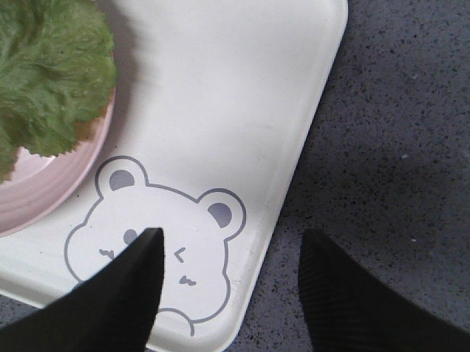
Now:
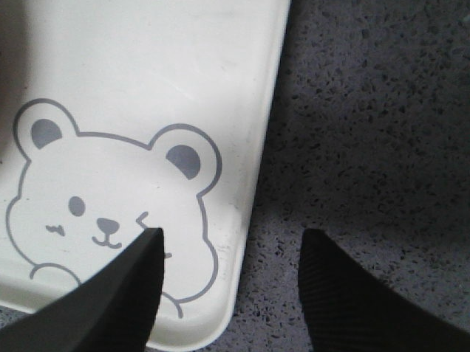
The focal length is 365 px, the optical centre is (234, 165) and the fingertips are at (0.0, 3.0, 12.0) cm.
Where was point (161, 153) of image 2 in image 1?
[204, 207]
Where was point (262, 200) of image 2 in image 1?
[270, 249]
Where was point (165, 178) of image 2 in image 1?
[203, 225]
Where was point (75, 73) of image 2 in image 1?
[156, 144]
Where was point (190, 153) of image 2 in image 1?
[225, 209]
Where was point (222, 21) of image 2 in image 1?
[263, 130]
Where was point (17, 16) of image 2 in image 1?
[125, 99]
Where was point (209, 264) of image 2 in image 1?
[223, 293]
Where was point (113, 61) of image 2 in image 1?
[186, 141]
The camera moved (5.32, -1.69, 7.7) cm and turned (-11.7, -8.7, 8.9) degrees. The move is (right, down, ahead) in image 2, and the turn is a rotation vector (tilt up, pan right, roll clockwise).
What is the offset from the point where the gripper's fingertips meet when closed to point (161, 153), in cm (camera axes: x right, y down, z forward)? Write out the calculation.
Same point in image 1: (204, 207)
Lens distortion: small
With the camera's turn undone = (204, 207) rotated by (11.7, 8.7, -8.9) degrees = (261, 132)
Disparity in x = 261 - 161 = 100 px
Pixels from centre = 261 - 234 = 27 px
Depth = (focal length * move right - pixels from centre * move ahead) / disparity = (365 * 5.32 - 27 * 7.7) / 100 = (1941.8 - 207.9) / 100 = 1733.9 / 100 = 17.3 cm
Right of the camera = (x - centre x) * depth / focal length = (161 - 234) * 17.3 / 365 = -3.5 cm
Down from the camera = (y - centre y) * depth / focal length = (153 - 165) * 17.3 / 365 = -0.6 cm
From the fingertips = (right, down, depth) - fingertips = (-3.5, -0.6, 17.3) - (0.0, 3.0, 12.0) = (-3.5, -3.6, 5.3) cm
Between the fingers? no
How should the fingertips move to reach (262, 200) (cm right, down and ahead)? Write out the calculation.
Same point in image 1: (270, 249)
Lens distortion: small
With the camera's turn undone = (270, 249) rotated by (11.7, 8.7, -8.9) degrees = (333, 164)
Disparity in x = 333 - 262 = 71 px
Pixels from centre = 333 - 234 = 99 px
Depth = (focal length * move right - pixels from centre * move ahead) / disparity = (365 * 5.32 - 99 * 7.7) / 71 = (1941.8 - 762.3) / 71 = 1179.5 / 71 = 16.6 cm
Right of the camera = (x - centre x) * depth / focal length = (262 - 234) * 16.6 / 365 = 1.3 cm
Down from the camera = (y - centre y) * depth / focal length = (200 - 165) * 16.6 / 365 = 1.6 cm
From the fingertips = (right, down, depth) - fingertips = (1.3, 1.6, 16.6) - (0.0, 3.0, 12.0) = (1.3, -1.4, 4.6) cm
Between the fingers? no
